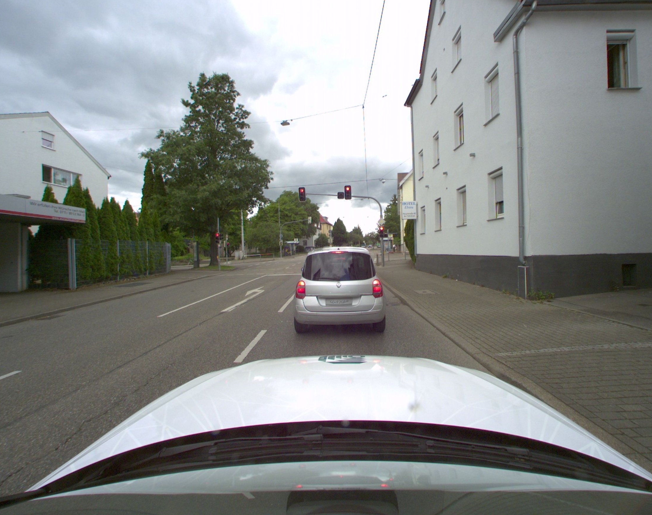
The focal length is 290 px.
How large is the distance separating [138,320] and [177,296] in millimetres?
3928

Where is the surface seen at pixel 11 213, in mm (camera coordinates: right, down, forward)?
(-10226, -1433, 9758)

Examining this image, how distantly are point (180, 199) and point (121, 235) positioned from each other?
23.9 feet

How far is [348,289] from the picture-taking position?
16.0ft

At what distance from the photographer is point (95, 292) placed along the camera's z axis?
39.5 feet

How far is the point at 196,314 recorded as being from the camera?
280 inches

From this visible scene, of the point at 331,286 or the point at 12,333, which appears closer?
the point at 331,286

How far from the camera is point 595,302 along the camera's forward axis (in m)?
5.92

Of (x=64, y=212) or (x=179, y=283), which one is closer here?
(x=64, y=212)

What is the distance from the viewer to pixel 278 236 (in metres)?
50.0

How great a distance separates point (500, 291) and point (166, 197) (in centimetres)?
2419

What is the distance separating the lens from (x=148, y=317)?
728cm

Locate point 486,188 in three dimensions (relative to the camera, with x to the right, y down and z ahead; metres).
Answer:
(5.03, -2.12, 8.64)

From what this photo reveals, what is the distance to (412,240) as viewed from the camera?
657 inches

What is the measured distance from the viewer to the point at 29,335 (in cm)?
629

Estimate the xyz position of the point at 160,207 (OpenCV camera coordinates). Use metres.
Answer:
(-13.87, -4.23, 24.55)

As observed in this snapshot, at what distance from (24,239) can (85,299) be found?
5.13 metres

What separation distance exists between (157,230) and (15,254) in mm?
7059

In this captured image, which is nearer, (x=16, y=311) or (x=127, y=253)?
(x=16, y=311)

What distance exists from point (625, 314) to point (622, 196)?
3519 mm

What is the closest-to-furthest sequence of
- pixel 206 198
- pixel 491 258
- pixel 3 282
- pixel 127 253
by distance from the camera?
pixel 491 258, pixel 3 282, pixel 127 253, pixel 206 198

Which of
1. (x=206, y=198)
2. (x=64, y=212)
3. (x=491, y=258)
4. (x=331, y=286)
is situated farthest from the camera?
(x=206, y=198)

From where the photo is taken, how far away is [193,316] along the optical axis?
701 centimetres
